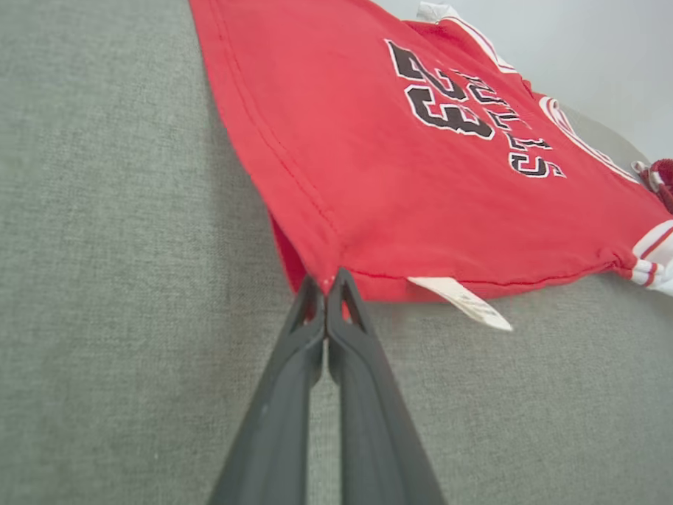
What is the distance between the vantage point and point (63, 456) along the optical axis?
94 mm

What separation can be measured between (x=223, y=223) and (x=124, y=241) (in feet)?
0.118

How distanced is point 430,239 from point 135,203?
13.6 centimetres

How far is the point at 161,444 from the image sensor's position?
0.106 metres

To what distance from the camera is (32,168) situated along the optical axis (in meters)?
0.118

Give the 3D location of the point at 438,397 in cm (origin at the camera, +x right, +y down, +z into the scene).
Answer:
(4.3, 6.2, 15.7)

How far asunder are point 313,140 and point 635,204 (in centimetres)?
32.0

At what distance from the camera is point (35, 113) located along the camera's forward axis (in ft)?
0.418

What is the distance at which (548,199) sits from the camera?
26.1cm

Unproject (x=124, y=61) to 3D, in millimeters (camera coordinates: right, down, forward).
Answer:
(-99, -89, 158)

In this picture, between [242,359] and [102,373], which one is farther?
[242,359]

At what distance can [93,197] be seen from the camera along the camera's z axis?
0.124 m

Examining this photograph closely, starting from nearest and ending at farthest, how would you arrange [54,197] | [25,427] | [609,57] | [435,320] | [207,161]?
[25,427] < [54,197] < [207,161] < [435,320] < [609,57]

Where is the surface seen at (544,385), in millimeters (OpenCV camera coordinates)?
(106, 68, 190)

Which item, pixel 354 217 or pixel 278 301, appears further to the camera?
pixel 354 217

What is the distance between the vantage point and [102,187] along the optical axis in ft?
0.415

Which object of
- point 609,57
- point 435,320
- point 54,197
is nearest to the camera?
point 54,197

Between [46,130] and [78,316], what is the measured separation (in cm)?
7.4

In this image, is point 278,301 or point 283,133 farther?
point 283,133

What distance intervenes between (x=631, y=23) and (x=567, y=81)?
0.407ft

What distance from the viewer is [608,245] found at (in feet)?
0.865

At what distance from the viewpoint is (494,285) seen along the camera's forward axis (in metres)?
0.195

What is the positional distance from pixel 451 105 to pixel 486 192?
0.081m
